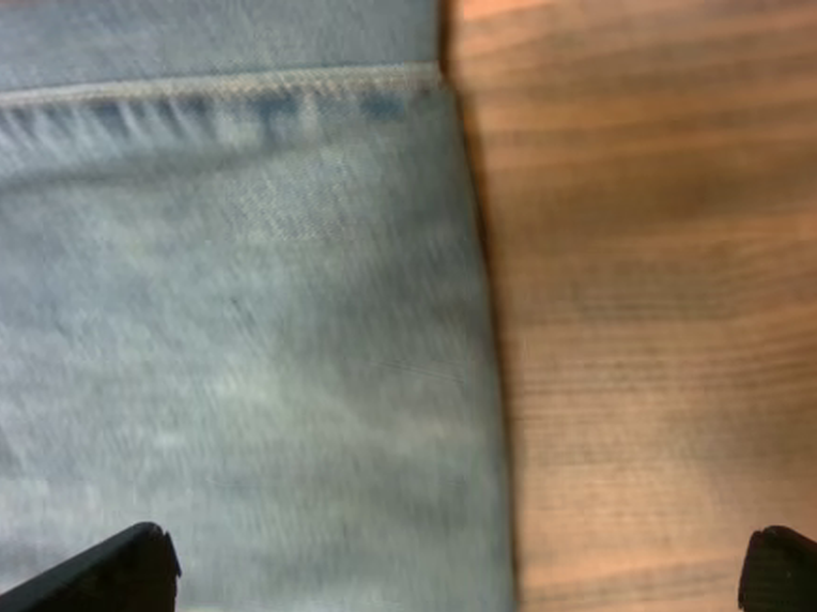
Distance from the claw tips to the jeans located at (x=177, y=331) is estimated at 5.1 in.
